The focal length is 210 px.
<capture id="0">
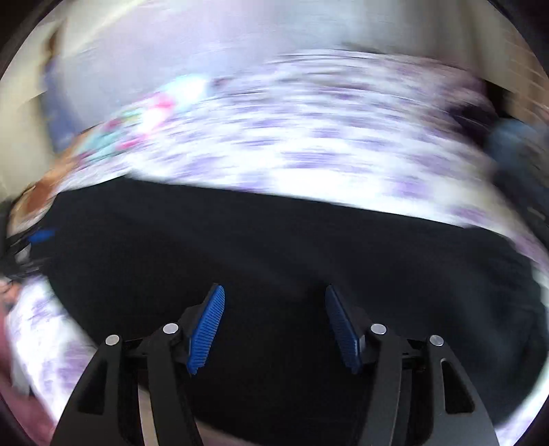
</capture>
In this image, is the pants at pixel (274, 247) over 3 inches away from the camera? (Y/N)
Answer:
Y.
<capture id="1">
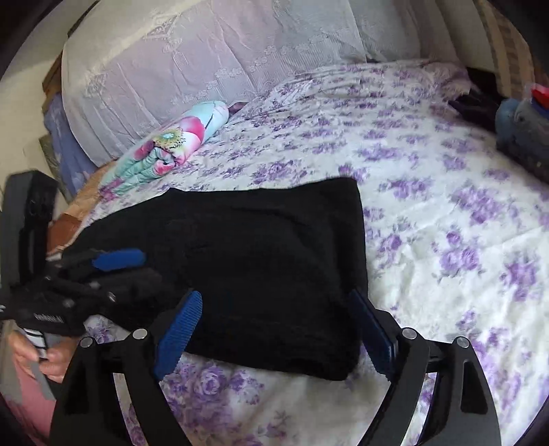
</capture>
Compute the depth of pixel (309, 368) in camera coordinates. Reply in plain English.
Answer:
From the viewpoint of this photo, pixel (309, 368) is 3.8 inches away.
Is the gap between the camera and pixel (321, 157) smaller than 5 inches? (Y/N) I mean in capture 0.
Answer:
N.
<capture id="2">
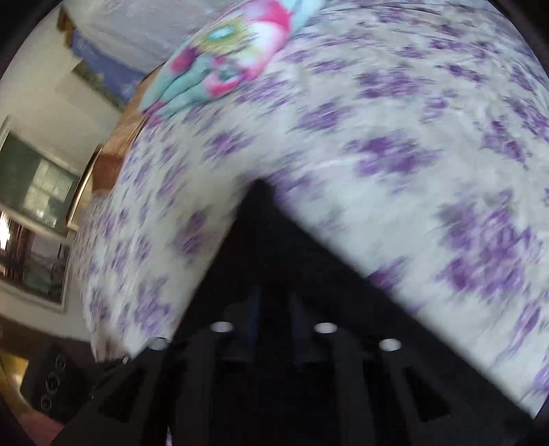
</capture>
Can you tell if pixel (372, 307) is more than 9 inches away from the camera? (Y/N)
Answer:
N.
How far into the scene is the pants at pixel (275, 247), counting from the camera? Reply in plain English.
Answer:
From where the picture was taken, the pants at pixel (275, 247) is about 5.2 inches away.
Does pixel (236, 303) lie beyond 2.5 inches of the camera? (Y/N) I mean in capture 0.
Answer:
Y.
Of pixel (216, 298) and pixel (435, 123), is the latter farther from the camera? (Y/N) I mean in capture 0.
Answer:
Y.
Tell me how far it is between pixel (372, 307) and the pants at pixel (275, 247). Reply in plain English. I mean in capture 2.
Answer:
Measured point to point, pixel (372, 307) and the pants at pixel (275, 247) are 2.7 inches apart.
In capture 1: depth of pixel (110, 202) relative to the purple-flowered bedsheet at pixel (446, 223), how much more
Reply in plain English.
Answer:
The depth of pixel (110, 202) exceeds that of the purple-flowered bedsheet at pixel (446, 223) by 16.1 inches.
